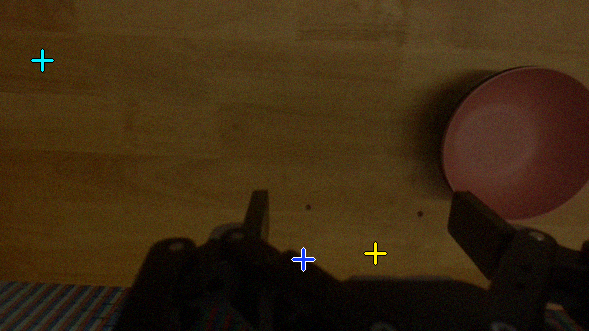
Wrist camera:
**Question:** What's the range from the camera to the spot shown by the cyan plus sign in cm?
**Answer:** Depth: 43.0 cm.

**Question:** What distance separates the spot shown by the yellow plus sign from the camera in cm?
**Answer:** It's about 50.4 cm away.

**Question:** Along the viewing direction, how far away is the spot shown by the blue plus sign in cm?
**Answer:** It's about 9.6 cm away.

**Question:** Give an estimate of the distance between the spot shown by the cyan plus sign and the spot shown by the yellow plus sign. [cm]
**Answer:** That's roughly 52.0 cm.

